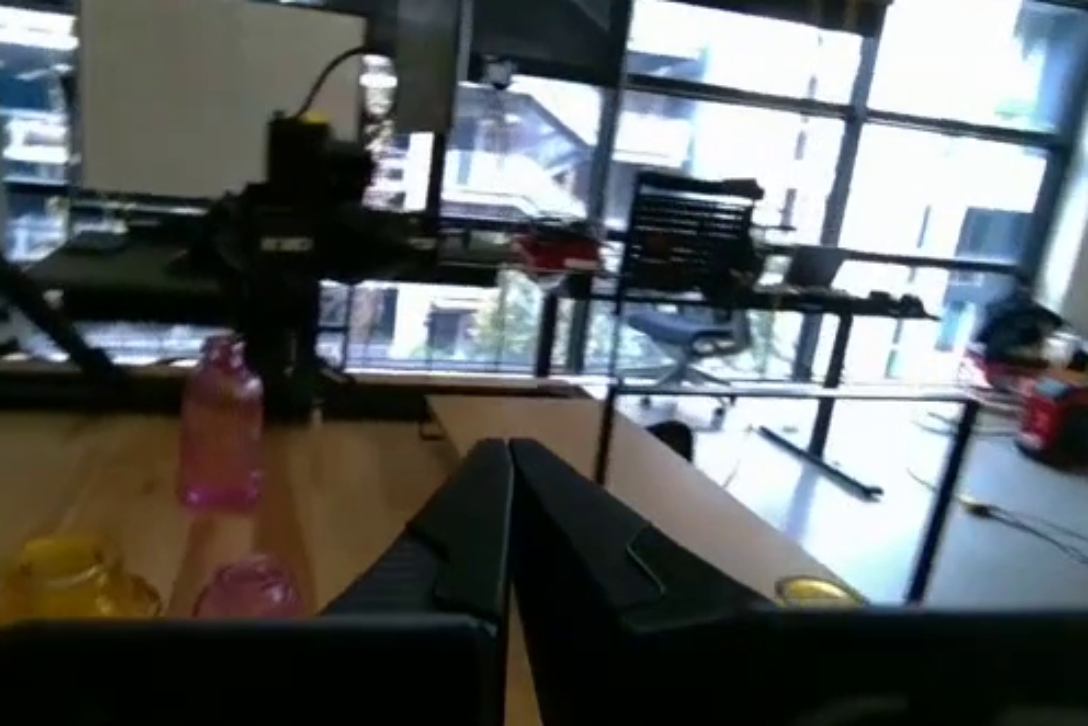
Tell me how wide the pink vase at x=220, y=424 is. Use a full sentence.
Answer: The breadth of the pink vase at x=220, y=424 is about 5.9 centimeters.
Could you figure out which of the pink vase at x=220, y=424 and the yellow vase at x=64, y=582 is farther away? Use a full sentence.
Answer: As for the pink vase at x=220, y=424 and the yellow vase at x=64, y=582, the farther away is the pink vase.
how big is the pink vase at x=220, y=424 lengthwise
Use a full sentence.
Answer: The longest side of the pink vase at x=220, y=424 is approximately 13.1 centimeters.
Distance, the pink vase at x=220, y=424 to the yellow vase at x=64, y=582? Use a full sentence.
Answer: The Euclidean distance from the pink vase at x=220, y=424 to the yellow vase at x=64, y=582 measures 25.7 centimeters.
